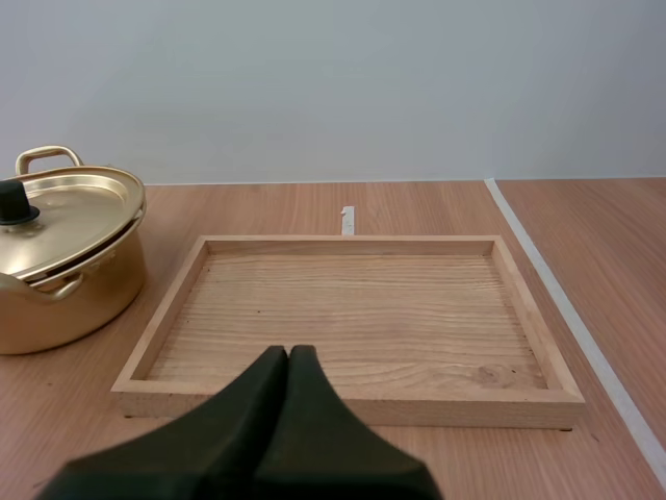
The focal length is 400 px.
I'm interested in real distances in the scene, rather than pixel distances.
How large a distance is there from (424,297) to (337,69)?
0.252m

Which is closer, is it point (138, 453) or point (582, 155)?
point (138, 453)

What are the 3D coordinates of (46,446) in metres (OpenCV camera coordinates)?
(-0.165, 0.110, 0.228)

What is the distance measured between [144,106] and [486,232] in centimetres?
38.5

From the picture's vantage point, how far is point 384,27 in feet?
1.259

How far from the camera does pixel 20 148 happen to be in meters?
0.472

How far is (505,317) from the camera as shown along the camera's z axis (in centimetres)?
28.4

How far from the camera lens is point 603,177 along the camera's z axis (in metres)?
0.468

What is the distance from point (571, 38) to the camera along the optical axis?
38.4 cm

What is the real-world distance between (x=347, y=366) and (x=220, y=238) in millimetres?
168

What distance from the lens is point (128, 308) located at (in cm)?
31.8

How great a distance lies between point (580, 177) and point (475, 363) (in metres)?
0.333

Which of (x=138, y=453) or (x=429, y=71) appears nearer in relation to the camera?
(x=138, y=453)

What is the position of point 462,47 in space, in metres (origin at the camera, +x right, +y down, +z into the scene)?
(0.124, -0.202, 0.392)

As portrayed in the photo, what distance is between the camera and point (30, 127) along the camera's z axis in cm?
45.7

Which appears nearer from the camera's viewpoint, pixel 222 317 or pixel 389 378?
pixel 389 378

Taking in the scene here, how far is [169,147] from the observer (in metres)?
0.466

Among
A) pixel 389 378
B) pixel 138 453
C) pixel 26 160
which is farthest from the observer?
pixel 26 160

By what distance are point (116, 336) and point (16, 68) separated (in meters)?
0.332

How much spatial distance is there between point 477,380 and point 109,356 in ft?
0.808

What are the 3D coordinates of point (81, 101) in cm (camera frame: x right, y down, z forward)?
(-27.8, -16.7, 43.7)

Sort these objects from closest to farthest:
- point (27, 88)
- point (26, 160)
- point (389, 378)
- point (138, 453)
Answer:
point (138, 453) → point (389, 378) → point (26, 160) → point (27, 88)

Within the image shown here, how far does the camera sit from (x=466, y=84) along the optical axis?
41.3 centimetres
